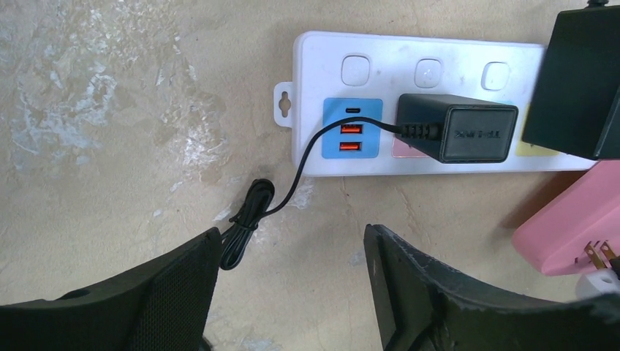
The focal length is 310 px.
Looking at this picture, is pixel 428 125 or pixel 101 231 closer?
pixel 428 125

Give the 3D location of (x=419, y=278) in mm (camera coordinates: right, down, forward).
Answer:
(27, 26, 82)

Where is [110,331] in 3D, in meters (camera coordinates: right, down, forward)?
(-0.044, 0.033, 0.067)

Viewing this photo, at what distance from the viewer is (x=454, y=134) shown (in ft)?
0.438

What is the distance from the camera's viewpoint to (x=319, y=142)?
176 millimetres

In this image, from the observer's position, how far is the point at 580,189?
20.5 cm

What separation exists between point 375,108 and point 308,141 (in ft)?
0.136

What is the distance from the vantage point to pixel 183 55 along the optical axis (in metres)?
0.179

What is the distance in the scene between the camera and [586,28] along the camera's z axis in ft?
0.522

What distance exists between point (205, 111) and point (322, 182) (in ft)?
0.290

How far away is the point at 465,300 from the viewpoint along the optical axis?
6.5 cm

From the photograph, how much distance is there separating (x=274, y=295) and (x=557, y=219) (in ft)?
0.676

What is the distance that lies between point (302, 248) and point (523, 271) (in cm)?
20.1

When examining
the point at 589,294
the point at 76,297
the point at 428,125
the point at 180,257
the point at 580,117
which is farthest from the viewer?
the point at 589,294

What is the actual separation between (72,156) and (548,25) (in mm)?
314

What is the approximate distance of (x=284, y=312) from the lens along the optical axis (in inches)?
9.74

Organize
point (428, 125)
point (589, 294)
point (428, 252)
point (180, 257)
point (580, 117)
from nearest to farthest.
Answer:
point (180, 257) → point (428, 125) → point (580, 117) → point (589, 294) → point (428, 252)

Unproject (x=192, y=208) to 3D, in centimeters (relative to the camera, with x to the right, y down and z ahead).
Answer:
(-8.1, 2.0, 20.8)

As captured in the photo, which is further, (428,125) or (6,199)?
(6,199)

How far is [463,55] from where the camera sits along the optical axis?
173 millimetres

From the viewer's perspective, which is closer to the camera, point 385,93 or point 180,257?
point 180,257

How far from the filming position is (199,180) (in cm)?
20.3

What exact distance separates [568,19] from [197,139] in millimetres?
220
